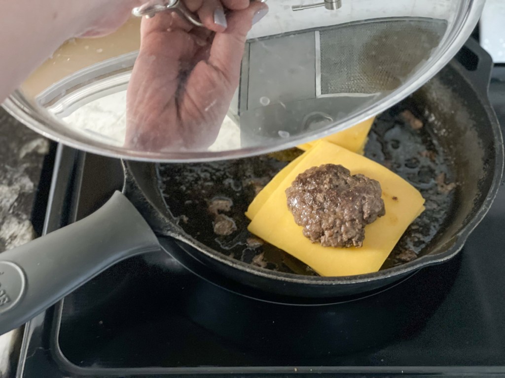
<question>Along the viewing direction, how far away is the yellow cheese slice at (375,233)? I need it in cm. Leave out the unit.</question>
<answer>42</answer>
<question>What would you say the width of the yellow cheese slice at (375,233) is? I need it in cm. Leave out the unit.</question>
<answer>9</answer>
